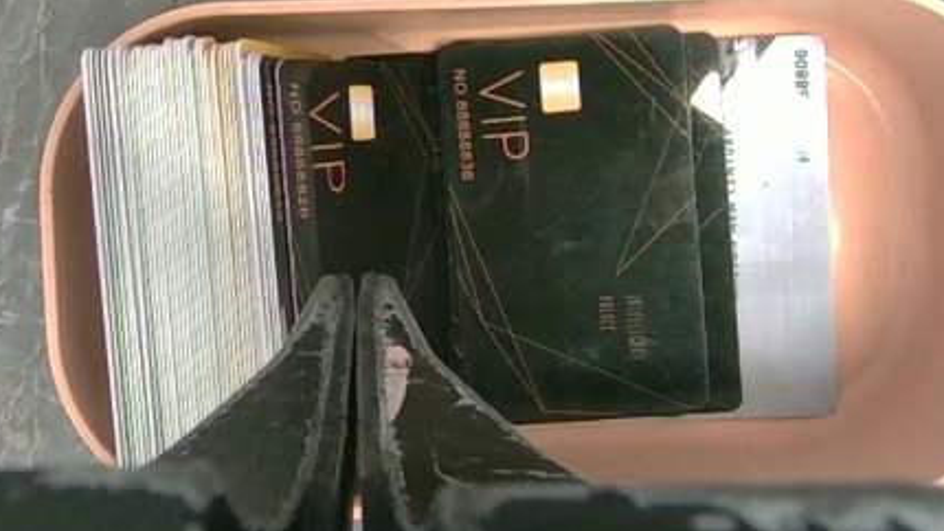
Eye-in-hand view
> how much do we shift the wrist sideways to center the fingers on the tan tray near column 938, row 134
122 mm to the right
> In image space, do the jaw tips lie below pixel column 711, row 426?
nope
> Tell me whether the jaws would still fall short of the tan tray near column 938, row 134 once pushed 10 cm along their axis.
nope
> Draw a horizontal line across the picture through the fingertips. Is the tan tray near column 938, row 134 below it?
nope
